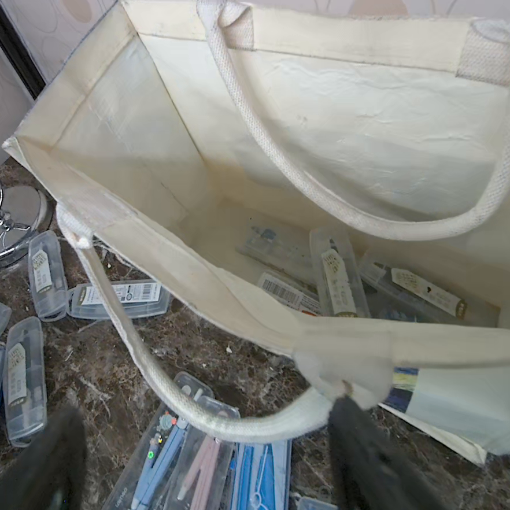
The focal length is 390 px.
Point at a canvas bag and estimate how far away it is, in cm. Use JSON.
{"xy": [213, 110], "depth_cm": 35.7}
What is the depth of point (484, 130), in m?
0.23
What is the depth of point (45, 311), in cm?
48.7
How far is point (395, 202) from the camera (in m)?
0.33
